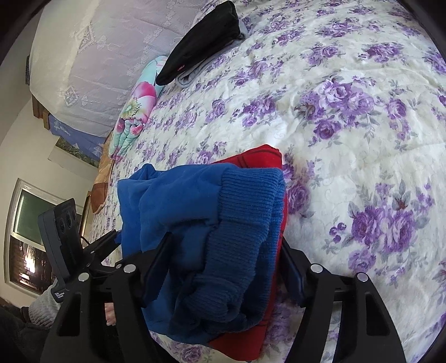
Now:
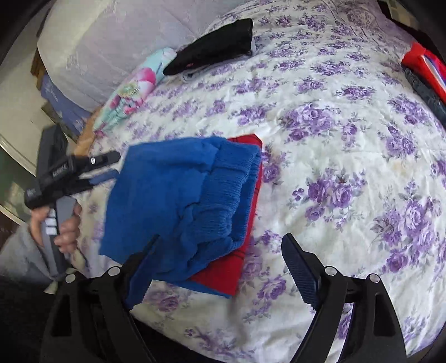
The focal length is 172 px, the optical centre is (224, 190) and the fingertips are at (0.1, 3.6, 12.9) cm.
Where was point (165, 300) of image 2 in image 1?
[188, 351]
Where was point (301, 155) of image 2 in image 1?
[337, 164]
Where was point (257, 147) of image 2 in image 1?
[274, 172]
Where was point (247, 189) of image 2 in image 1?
[268, 241]
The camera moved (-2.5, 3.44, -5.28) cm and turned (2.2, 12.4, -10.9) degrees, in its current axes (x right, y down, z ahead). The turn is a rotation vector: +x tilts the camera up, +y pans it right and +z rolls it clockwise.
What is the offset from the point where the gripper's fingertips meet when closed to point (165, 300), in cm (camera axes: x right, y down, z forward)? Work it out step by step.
Same point in image 1: (188, 351)
Lens distortion: too large to triangulate
Depth by eye ≈ 14.5 cm
Right of the camera ≈ -6.2 cm
Down from the camera ≈ 11.5 cm
Offset = (right, down, depth) − fingertips = (-6.2, 11.5, 14.5) − (0.1, 3.6, 12.9) = (-6.3, 7.9, 1.6) cm
Would closing now pinch that exact spot? no
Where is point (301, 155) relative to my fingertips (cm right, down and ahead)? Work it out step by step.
Same point in image 1: (337, 164)
Lens distortion: too large to triangulate
Depth by eye ≈ 15.9 cm
Right of the camera ≈ 7.8 cm
Down from the camera ≈ -3.5 cm
Offset = (right, down, depth) − fingertips = (7.8, -3.5, 15.9) − (0.1, 3.6, 12.9) = (7.7, -7.1, 3.0) cm
Would closing now pinch that exact spot? no
